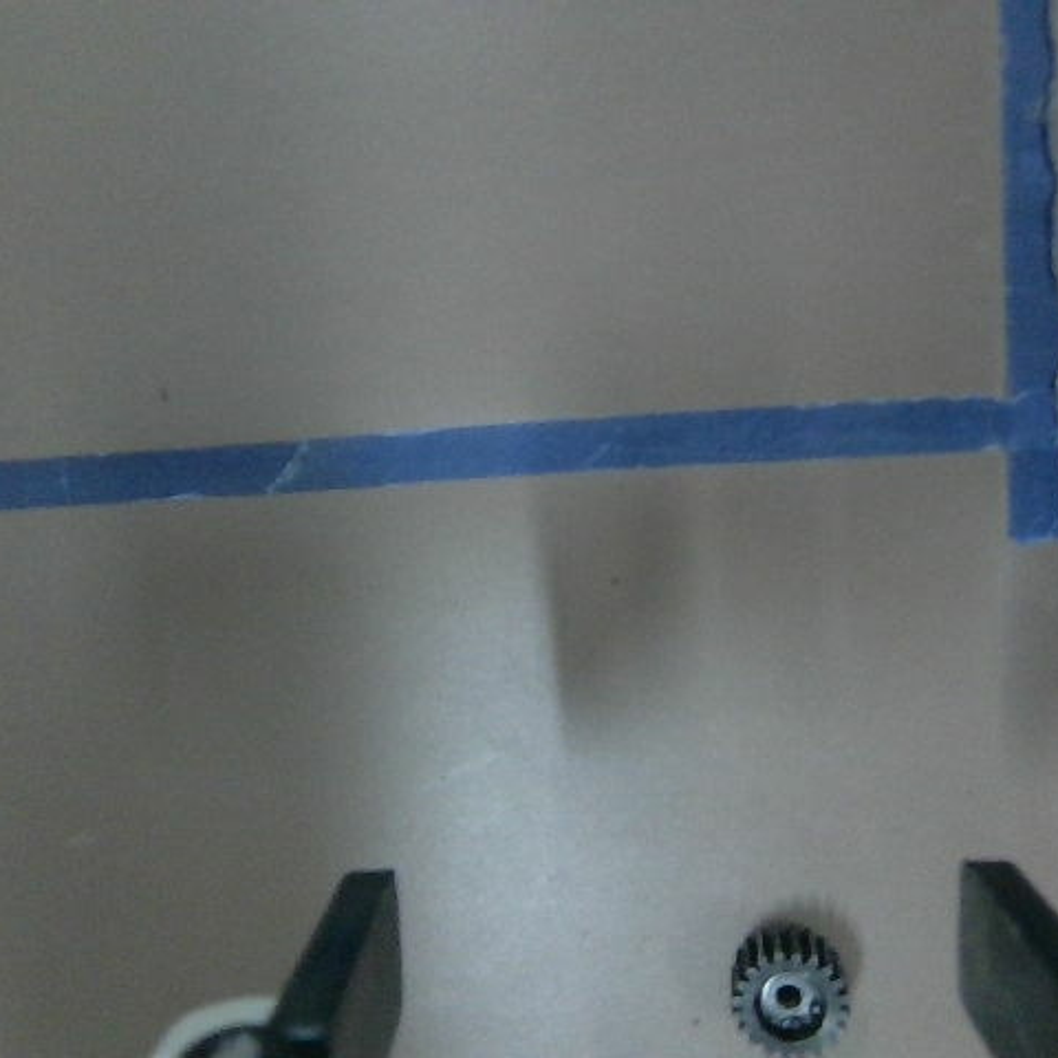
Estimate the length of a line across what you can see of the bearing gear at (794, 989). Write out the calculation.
True span ≈ 2.2 cm
Opposite edges: (732, 989), (847, 989)
Span in the image = 847 − 732 = 115 px
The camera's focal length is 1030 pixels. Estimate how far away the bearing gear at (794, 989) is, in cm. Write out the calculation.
Distance from the camera = focal length × true span / span in the image = 1030 × 2.2 / 115 = 19.7 cm
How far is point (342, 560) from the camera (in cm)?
20.2
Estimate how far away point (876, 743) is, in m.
0.19
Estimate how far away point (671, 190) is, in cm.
18.8
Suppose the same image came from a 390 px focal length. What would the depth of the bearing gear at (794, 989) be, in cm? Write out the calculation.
Distance from the camera = focal length × true span / span in the image = 390 × 2.2 / 115 = 7.5 cm
